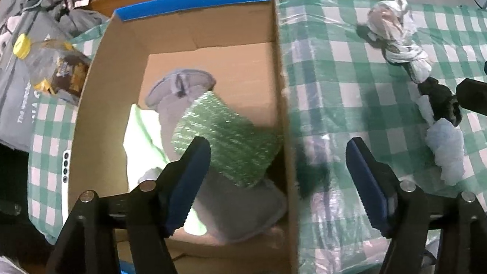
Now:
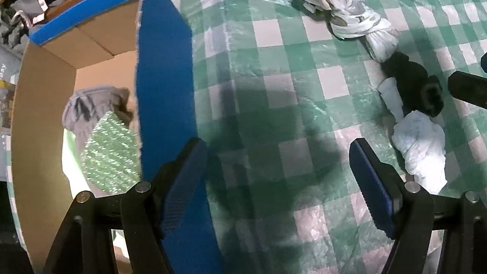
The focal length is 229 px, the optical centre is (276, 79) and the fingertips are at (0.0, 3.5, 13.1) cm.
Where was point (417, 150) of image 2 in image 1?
[445, 146]
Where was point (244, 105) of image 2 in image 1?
[326, 102]
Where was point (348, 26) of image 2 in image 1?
[400, 53]
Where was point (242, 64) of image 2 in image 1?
[324, 71]
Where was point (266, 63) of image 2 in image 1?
[340, 73]
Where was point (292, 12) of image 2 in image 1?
[357, 38]
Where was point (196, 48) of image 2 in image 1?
[284, 54]
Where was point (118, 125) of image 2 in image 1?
[220, 104]
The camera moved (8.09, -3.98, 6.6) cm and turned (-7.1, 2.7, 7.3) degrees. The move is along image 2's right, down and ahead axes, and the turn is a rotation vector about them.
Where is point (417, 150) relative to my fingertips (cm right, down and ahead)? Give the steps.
Same point in image 1: (445, 146)
Lens distortion: noticeable, but triangulation still works here
With the camera's turn undone = (445, 146) rotated by (7.1, -2.7, -7.3) degrees = (430, 95)
Shift in y = 95 − 150 = -55 px
Pixels from centre = 95 − 79 = 16 px
Depth = (focal length × move down − pixels from centre × move ahead) / shift = (229 × (-3.98) − 16 × 6.6) / (-55) = (-911.42 − 105.6) / (-55) = -1017.02 / (-55) = 18.5 cm
Right of the camera ≈ 13.7 cm
Down from the camera ≈ 6.9 cm
Offset = (right, down, depth) − fingertips = (13.7, 6.9, 18.5) − (0.0, 3.5, 13.1) = (13.7, 3.4, 5.4) cm
Is that point where the fingertips would close? no
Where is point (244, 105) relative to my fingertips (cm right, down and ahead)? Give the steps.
Same point in image 1: (326, 102)
Lens distortion: small
With the camera's turn undone = (326, 102) rotated by (7.1, -2.7, -7.3) degrees = (315, 68)
Shift in x = 315 − 244 = 71 px
Pixels from centre = 315 − 276 = 39 px
Depth = (focal length × move right − pixels from centre × move ahead) / shift = (229 × 8.09 − 39 × 6.6) / 71 = (1852.61 − 257.4) / 71 = 1595.21 / 71 = 22.5 cm
Right of the camera ≈ -3.3 cm
Down from the camera ≈ 2.6 cm
Offset = (right, down, depth) − fingertips = (-3.3, 2.6, 22.5) − (0.0, 3.5, 13.1) = (-3.3, -0.9, 9.4) cm
Is that point where the fingertips would close? no
